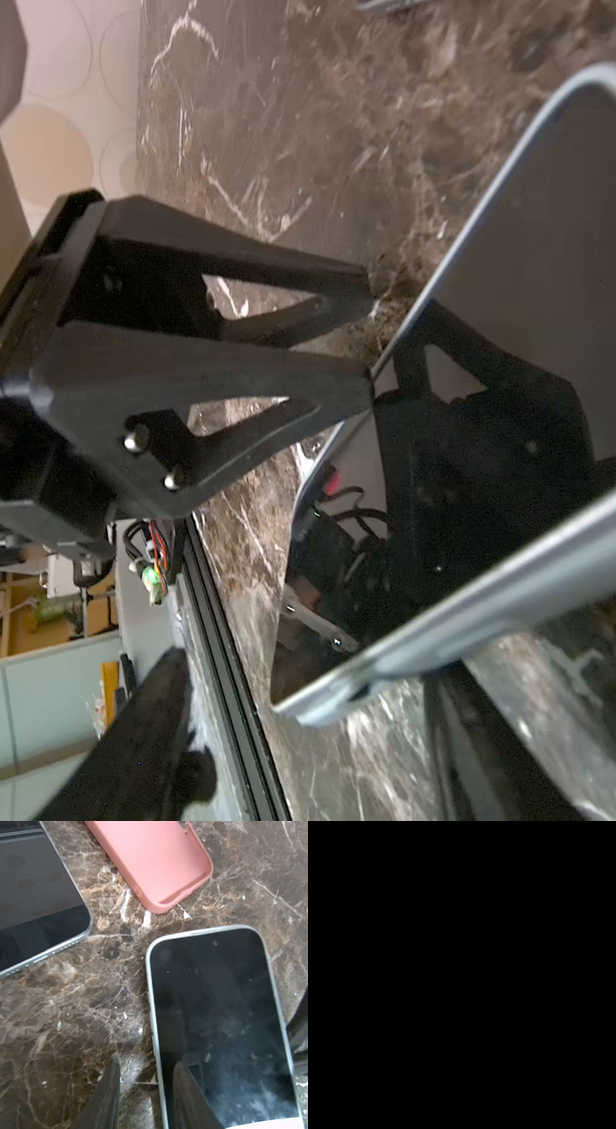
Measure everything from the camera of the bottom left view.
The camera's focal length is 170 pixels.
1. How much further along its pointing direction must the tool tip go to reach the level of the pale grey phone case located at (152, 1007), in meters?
0.024
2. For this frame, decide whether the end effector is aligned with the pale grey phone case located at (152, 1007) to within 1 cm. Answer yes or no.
No
